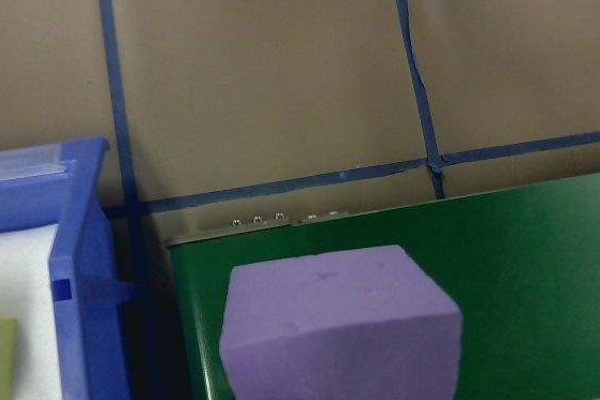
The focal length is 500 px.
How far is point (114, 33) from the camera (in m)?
0.40
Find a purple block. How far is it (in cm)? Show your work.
Location: (340, 345)
Opposite edges: (224, 369), (458, 369)
Span in the image = 458 - 224 = 234 px
True span ≈ 5.9 cm
Distance = focal length * true span / span in the image = 500 * 5.9 / 234 = 12.6 cm
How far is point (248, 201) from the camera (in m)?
0.39
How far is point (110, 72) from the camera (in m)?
0.39
